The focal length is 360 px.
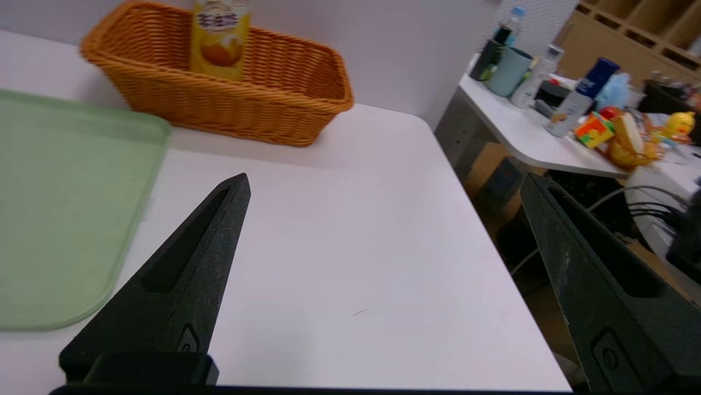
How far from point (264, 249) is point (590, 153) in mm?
776

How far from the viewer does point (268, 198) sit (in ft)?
1.29

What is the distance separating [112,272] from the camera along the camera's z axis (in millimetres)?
281

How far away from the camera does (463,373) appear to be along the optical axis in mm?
309

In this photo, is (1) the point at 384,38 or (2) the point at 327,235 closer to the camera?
(2) the point at 327,235

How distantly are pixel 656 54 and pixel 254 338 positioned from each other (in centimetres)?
320.6

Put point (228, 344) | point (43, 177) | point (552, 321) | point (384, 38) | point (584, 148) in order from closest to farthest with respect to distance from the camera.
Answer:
1. point (228, 344)
2. point (43, 177)
3. point (384, 38)
4. point (584, 148)
5. point (552, 321)

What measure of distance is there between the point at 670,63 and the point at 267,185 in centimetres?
306.4

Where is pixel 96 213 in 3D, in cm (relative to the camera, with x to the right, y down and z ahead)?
(-23.1, 1.2, 31.6)

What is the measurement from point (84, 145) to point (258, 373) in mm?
301

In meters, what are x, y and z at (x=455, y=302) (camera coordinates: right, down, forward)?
(0.105, 0.106, 0.366)

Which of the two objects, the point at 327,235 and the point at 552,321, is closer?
the point at 327,235

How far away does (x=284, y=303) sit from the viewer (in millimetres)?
309

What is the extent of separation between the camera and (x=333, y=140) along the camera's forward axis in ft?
1.70

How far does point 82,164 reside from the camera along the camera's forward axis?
35.0 centimetres

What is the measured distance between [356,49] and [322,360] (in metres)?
0.46

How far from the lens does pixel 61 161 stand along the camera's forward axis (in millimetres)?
347

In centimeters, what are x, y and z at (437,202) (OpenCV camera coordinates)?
(11.5, 0.3, 48.4)

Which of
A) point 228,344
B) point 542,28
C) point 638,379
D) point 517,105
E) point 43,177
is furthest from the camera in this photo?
point 542,28

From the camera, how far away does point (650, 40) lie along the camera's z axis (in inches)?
95.55

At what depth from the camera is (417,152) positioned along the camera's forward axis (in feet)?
1.86

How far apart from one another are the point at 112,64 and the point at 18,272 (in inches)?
7.99

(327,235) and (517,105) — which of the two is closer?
(327,235)
